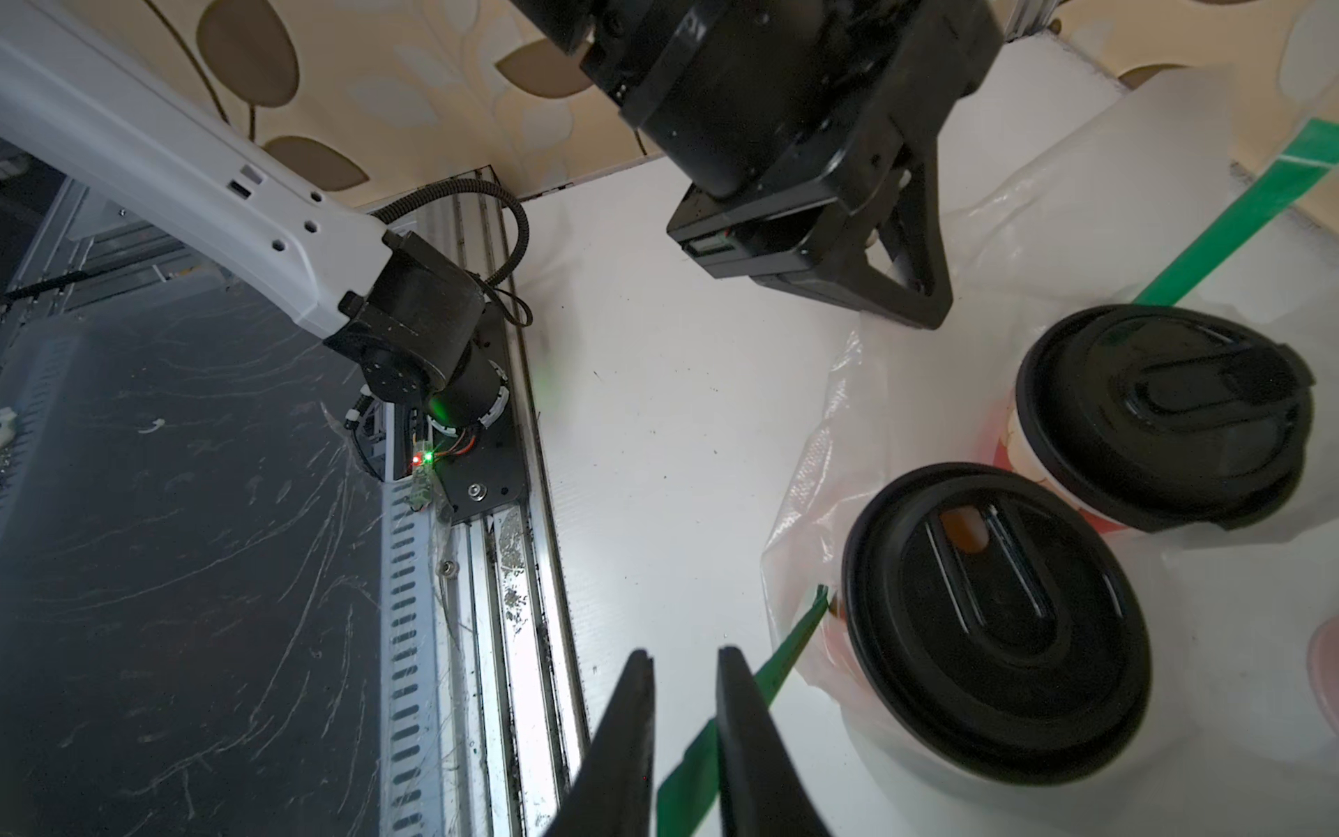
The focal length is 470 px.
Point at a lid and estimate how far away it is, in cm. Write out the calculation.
Position in the image: (992, 608)
Endpoints: (879, 695), (1111, 556)
Span in the image = √((1111 − 879)² + (695 − 556)²) = 270 px
Actual span ≈ 8.6 cm
Distance from the camera = focal length × actual span ÷ span in the image = 470 × 8.6 ÷ 270 = 15.0 cm
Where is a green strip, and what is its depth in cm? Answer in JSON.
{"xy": [1224, 234], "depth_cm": 16.9}
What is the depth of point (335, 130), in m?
0.50
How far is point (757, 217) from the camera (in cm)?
13.7
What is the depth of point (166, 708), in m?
0.33
